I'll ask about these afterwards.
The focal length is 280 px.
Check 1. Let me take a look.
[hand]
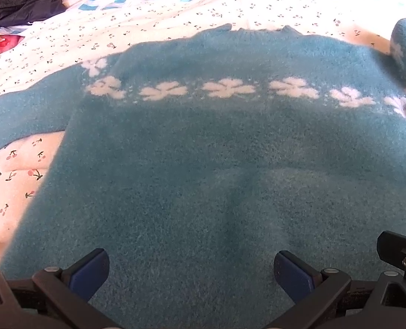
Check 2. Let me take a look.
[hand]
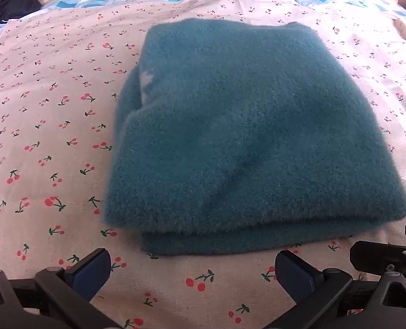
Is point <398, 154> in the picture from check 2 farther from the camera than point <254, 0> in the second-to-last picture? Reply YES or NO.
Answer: NO
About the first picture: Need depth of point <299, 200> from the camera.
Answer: approx. 18.4 centimetres
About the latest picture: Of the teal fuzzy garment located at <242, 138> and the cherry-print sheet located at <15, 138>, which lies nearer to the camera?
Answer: the teal fuzzy garment
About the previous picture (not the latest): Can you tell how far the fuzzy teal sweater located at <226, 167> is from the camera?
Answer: approx. 20.8 centimetres
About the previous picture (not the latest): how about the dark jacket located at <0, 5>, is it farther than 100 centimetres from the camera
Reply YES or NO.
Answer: NO
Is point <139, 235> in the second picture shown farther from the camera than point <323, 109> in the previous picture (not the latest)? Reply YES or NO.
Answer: NO
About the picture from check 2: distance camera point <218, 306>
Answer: approx. 14.8 centimetres
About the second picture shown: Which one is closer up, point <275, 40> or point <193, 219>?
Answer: point <193, 219>
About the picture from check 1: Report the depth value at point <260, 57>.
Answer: approx. 32.5 centimetres
